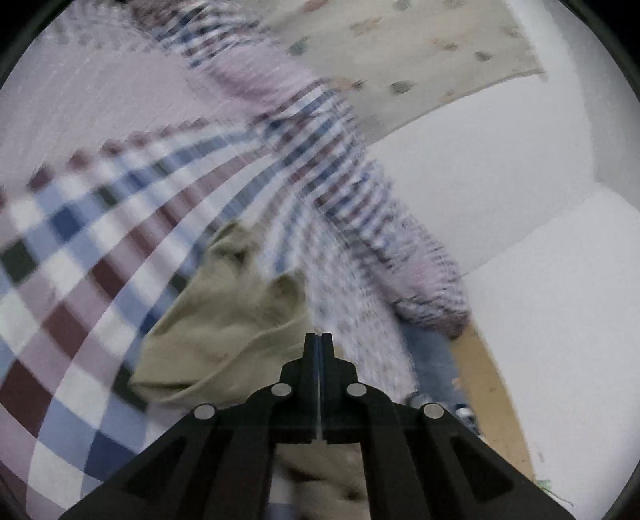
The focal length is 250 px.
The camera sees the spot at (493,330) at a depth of 109.8 centimeters.
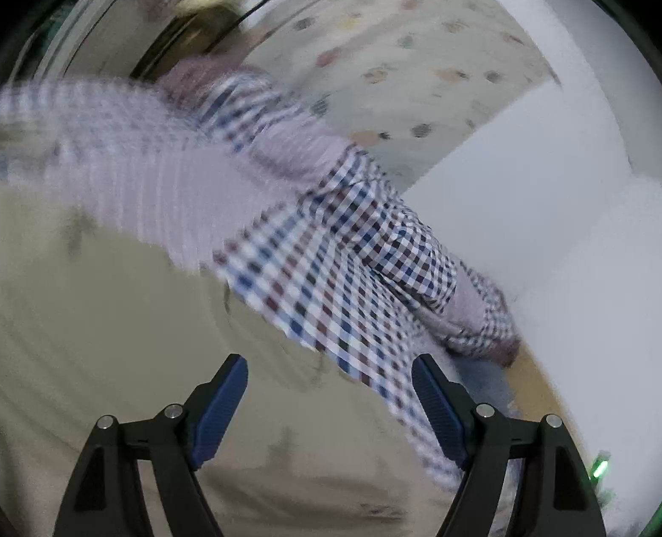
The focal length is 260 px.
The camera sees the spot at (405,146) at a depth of 111.9 centimeters.
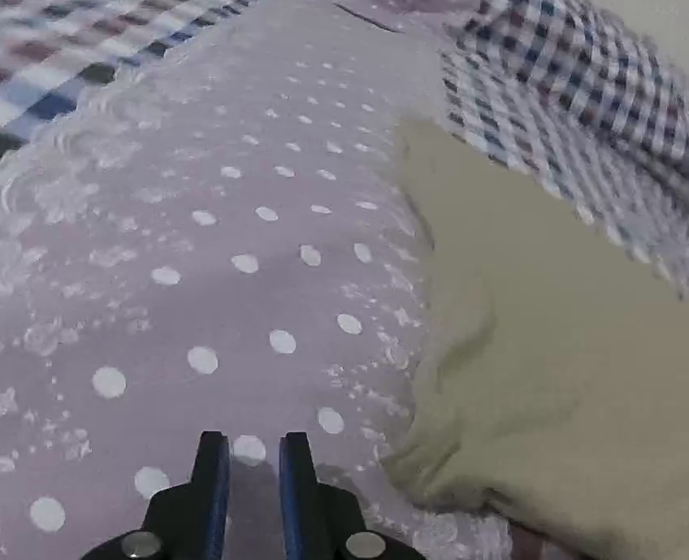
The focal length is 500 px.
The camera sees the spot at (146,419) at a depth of 12.5 centimeters.
